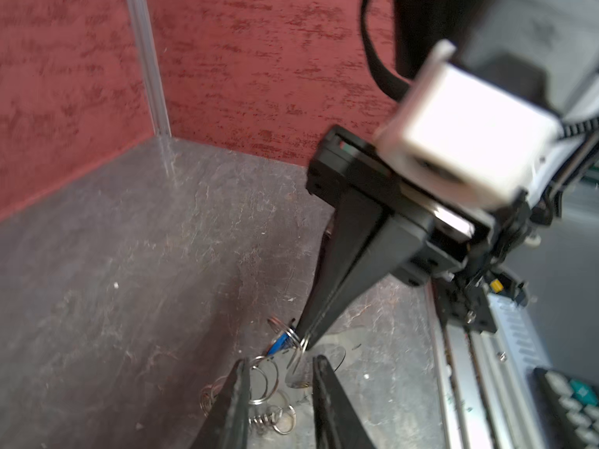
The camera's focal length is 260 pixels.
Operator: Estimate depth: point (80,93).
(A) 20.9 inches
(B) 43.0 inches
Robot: A
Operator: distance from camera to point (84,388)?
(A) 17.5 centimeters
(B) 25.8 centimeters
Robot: B
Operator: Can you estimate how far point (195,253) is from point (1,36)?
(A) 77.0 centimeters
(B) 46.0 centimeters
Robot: B
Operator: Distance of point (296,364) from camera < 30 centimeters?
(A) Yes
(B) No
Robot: A
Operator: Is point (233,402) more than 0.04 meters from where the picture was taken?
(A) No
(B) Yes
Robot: B
